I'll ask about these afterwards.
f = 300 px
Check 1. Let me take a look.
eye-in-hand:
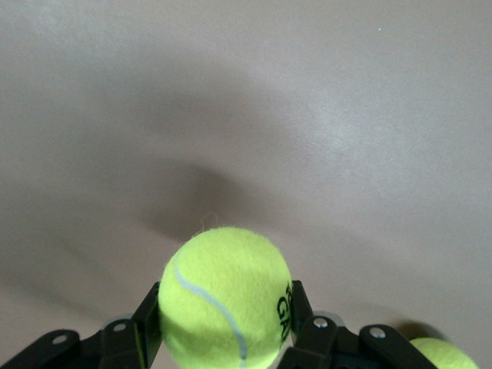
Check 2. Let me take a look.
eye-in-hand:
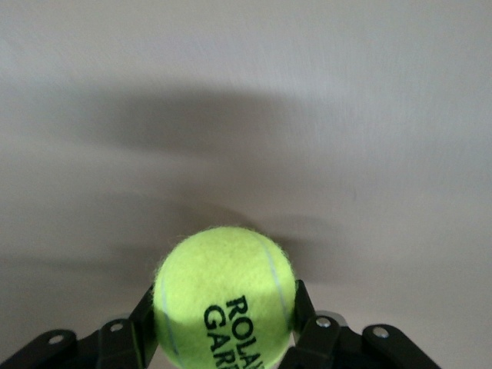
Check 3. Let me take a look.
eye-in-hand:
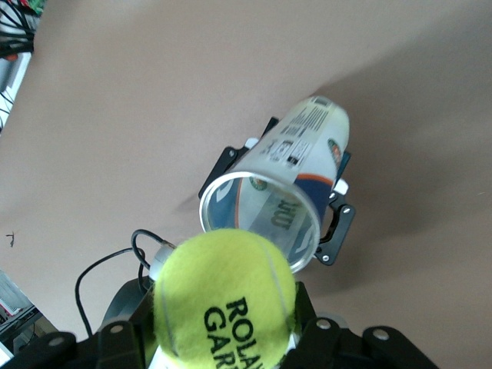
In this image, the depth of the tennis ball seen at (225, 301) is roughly 115 mm.
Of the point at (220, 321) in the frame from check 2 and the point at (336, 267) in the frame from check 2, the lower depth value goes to the point at (220, 321) in the frame from check 2.
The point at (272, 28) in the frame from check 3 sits 313 mm from the camera.
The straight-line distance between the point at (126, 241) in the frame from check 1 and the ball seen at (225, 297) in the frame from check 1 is 186 mm.
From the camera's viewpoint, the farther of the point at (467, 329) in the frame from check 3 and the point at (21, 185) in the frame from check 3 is the point at (21, 185) in the frame from check 3.
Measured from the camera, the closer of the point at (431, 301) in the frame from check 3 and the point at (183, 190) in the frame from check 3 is the point at (431, 301) in the frame from check 3.
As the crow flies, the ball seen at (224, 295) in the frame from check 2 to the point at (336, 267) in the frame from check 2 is 92 mm.
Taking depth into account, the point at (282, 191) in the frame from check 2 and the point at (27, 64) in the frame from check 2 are 155 mm apart.
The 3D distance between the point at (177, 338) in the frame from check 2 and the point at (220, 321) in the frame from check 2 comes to 19 mm.
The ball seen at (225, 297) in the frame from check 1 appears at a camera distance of 115 mm.
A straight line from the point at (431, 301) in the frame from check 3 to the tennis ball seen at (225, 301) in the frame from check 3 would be 370 mm long.
